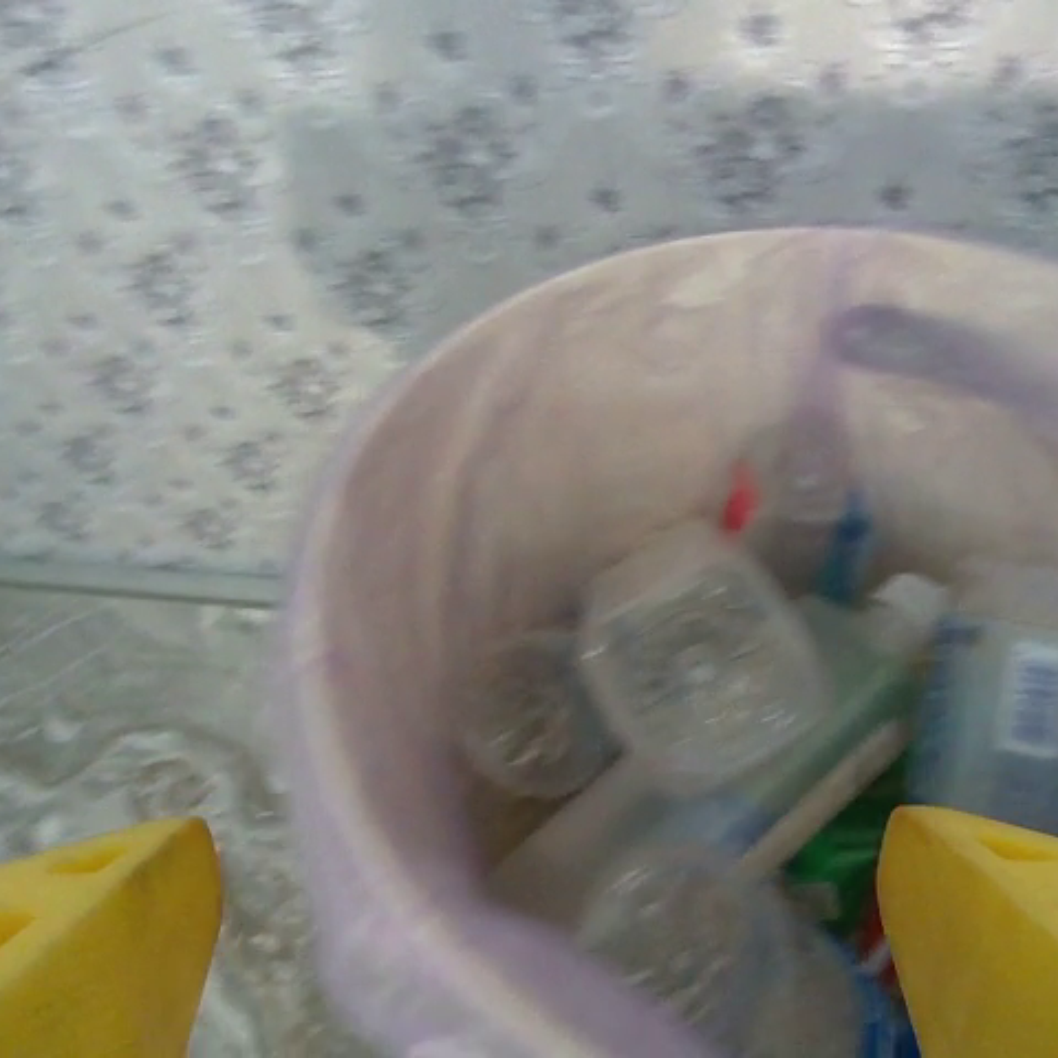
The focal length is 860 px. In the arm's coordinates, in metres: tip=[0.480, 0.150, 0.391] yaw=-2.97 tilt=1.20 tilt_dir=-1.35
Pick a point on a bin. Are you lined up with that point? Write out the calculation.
Bin: pixel (1039, 417)
Going straight down, the gripper lands at: (601, 1030)
Error right in the image ~ 0.153 m
Error up in the image ~ 0.182 m
Image right, in the arm's axes = (cos(yaw), sin(yaw)) = (cos(-2.97), sin(-2.97)) = (-0.985, -0.171)
Image up, in the arm's axes = (-sin(yaw), cos(yaw)) = (0.171, -0.985)
Move = error right * image right + error up * image up = 0.153 * (-0.985, -0.171) + 0.182 * (0.171, -0.985) = (-0.120, -0.205) m
Goal = tip + move = (0.480, 0.150) + (-0.120, -0.205) = (0.360, -0.055) m
Length of the move = sqrt((-0.120)**2 + (-0.205)**2) = 0.238 m
Lined up (within 0.02 m)? 0.238 >= 0.02, so no
